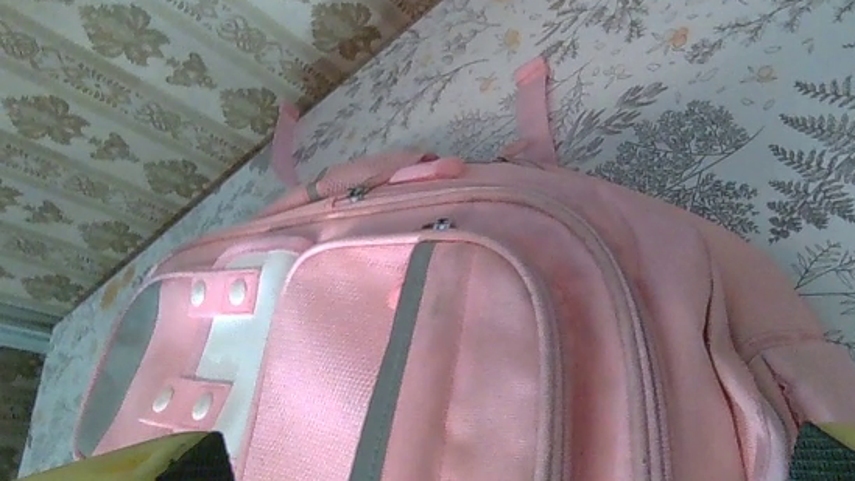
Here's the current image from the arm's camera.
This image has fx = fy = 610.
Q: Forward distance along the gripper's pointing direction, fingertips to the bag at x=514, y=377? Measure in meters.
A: 0.087 m
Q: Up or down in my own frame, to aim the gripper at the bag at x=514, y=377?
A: down
